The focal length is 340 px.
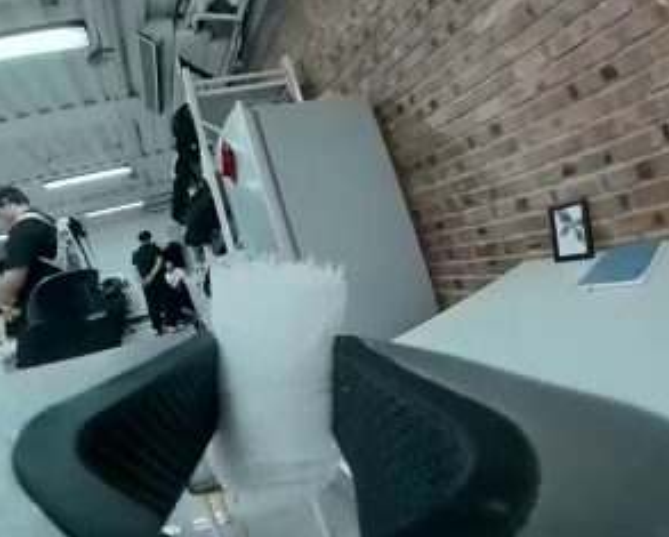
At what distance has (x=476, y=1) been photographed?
0.789 meters

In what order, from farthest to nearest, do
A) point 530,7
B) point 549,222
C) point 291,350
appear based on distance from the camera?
point 549,222, point 530,7, point 291,350

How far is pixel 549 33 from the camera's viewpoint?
685mm

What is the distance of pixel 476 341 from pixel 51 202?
5426 mm

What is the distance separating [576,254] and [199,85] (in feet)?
5.563

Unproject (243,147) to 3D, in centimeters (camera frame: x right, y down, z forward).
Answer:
(-31.0, -40.6, 109.7)

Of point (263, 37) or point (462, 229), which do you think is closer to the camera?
point (462, 229)

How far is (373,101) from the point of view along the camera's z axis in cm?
134.0

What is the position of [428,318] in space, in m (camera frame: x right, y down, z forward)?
(0.350, 0.194, 1.339)

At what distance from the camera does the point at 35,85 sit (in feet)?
6.685

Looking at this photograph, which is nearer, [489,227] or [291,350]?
[291,350]

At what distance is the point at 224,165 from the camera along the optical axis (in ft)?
4.106

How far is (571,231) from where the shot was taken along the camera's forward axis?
852 mm

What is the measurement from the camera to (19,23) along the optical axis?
132.1 cm

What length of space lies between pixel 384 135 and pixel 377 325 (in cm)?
75.0

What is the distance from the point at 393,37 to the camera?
1098 millimetres

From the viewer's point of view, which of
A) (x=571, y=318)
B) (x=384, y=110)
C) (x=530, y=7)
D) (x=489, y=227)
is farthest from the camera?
(x=384, y=110)

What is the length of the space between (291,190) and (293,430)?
3.415 feet

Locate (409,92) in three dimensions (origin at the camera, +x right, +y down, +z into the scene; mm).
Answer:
(297, -628, 1160)

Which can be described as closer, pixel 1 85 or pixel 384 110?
pixel 384 110

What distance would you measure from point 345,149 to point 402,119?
26.7 centimetres

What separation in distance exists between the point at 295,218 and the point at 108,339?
0.769 meters

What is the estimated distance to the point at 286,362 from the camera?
0.353 feet
